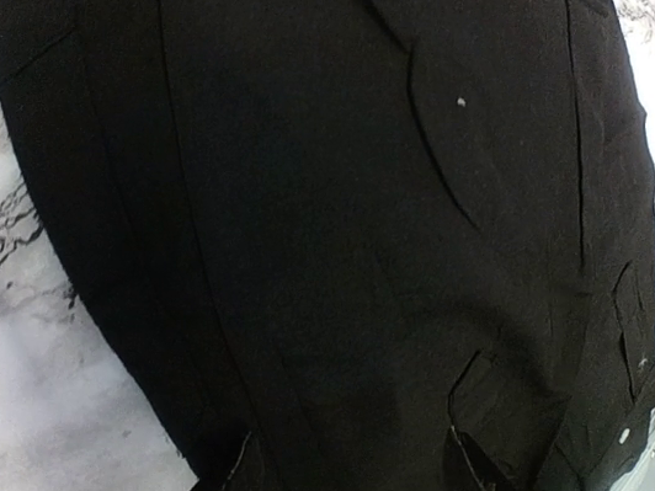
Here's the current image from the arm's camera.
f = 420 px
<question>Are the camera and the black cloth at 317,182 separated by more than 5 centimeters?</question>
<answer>yes</answer>
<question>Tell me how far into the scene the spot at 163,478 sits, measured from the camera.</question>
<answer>9.7 centimeters</answer>
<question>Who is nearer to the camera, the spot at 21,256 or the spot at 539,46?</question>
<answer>the spot at 21,256</answer>
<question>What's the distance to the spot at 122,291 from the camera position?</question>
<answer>8.6 centimeters</answer>
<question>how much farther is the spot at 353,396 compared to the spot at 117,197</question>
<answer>3.0 centimeters</answer>
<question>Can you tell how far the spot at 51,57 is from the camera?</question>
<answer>7.1 centimeters</answer>
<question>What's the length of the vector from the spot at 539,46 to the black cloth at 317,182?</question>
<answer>10.4 centimeters</answer>
